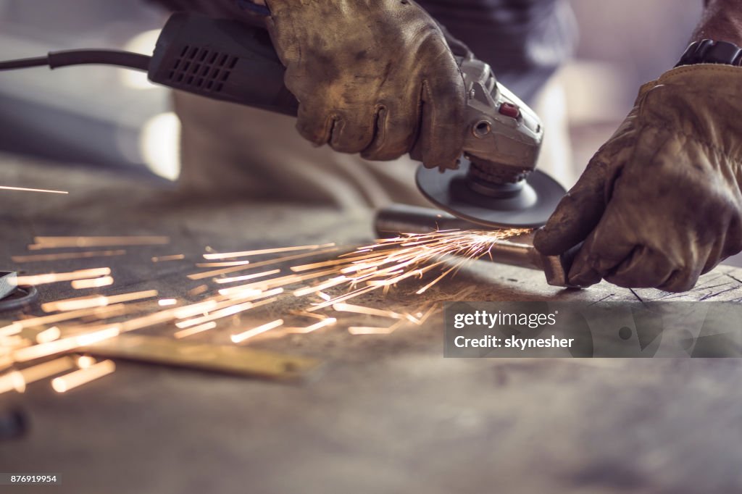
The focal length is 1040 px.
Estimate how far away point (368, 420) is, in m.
0.589
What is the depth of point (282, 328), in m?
0.691
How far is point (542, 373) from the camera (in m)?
0.638
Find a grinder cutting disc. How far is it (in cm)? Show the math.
Location: (487, 206)
Edge pixels: (419, 187), (555, 207)
Apparent size = √((555 − 419)² + (207 − 187)²) = 137 px
Actual size ≈ 10.8 cm
Depth = focal length × actual size / apparent size = 1040 × 10.8 / 137 = 82.0 cm
